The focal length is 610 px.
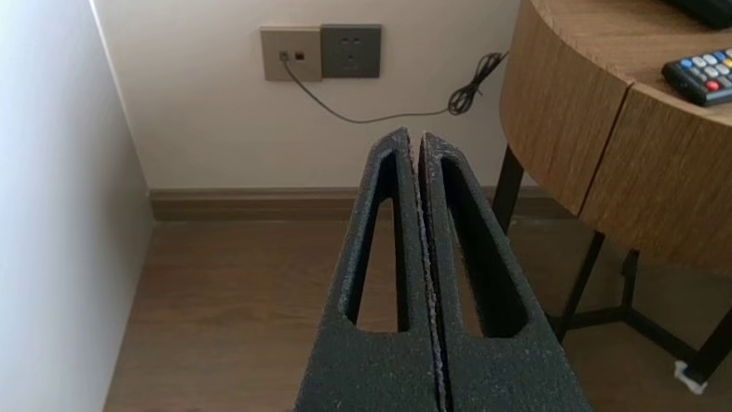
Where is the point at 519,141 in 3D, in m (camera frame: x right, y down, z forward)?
(0.167, -0.072, 0.658)

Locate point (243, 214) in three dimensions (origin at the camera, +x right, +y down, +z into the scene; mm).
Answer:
(-218, 13, 1066)

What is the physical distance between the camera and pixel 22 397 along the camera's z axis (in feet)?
2.115

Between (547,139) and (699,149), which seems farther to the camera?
(547,139)

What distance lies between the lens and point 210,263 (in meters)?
1.015

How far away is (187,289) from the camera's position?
3.237 feet

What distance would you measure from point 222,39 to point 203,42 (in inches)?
1.00

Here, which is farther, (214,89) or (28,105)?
(214,89)

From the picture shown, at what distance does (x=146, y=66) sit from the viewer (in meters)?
0.825

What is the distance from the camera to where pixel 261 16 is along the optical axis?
79.3 cm

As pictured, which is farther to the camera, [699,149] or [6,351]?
[6,351]

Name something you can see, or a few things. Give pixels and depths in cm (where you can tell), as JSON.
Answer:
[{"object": "wooden floor", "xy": [236, 339], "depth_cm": 93.1}, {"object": "thin cable", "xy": [403, 111]}]

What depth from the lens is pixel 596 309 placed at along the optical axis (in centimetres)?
99.0

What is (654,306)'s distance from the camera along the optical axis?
979 millimetres

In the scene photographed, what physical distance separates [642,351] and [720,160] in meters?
0.541

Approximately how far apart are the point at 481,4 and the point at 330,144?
13.13 inches

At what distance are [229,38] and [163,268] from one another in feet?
1.365

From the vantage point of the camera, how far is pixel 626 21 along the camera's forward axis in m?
0.567
